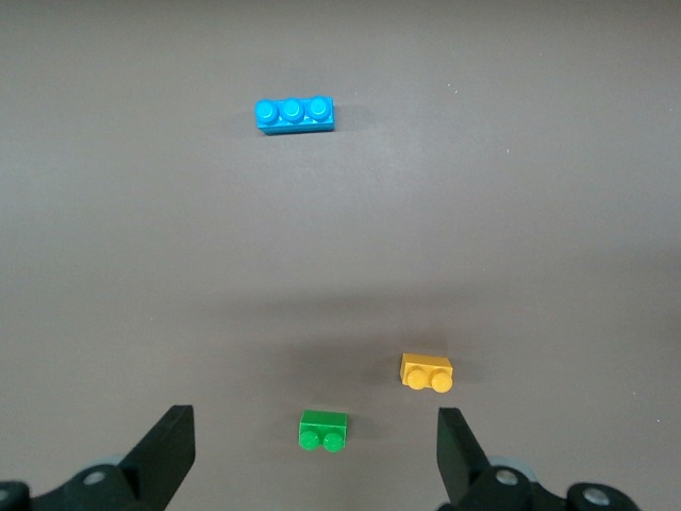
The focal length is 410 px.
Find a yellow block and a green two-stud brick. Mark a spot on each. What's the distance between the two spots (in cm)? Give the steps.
Yellow block: pixel (428, 373), depth ≈ 52.6 cm
Green two-stud brick: pixel (322, 430), depth ≈ 55.0 cm
Offset across the image ≈ 16.0 cm
Depth offset = 55.0 - 52.6 = 2.4 cm
Straight-line distance = sqrt(offset across the image^2 + depth offset^2) = sqrt(16.0^2 + 2.4^2) = 16.2 cm
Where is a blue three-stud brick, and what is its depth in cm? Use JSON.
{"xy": [295, 114], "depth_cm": 47.9}
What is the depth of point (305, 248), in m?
0.55
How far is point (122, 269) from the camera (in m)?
0.56
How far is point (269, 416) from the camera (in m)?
0.59
